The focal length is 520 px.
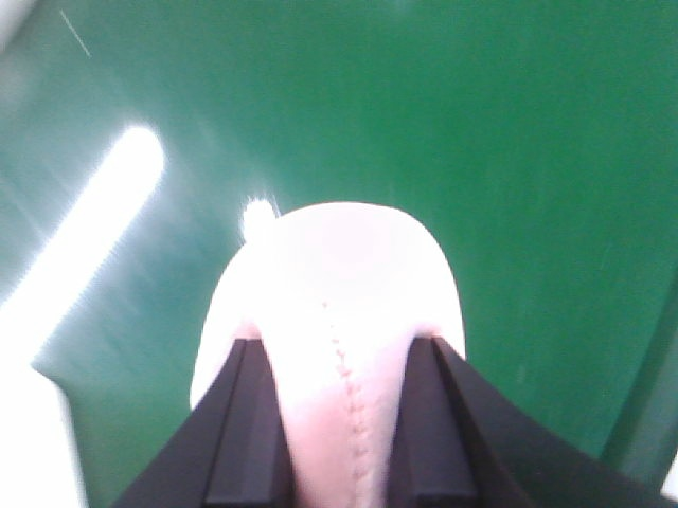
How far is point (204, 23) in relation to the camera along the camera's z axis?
0.349 metres

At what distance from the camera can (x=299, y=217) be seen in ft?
0.363

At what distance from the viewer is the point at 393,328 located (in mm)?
102

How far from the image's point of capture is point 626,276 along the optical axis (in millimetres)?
312

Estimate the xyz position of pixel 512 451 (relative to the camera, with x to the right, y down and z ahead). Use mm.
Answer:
(23, 29, 71)

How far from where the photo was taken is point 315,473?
0.292 ft

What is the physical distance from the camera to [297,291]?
0.101m

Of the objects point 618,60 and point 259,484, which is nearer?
point 259,484

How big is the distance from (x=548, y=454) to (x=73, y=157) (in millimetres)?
342

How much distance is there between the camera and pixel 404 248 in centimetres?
10.7

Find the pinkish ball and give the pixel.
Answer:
(339,265)

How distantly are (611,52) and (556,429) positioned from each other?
23.3 cm

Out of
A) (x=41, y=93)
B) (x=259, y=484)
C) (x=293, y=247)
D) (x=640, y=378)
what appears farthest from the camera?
(x=41, y=93)

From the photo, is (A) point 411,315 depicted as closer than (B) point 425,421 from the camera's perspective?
No

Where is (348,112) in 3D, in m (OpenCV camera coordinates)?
(0.005, -0.078, 0.327)

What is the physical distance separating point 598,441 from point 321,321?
26.2cm

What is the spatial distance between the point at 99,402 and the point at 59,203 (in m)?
0.125

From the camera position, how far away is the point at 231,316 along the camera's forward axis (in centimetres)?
10.8
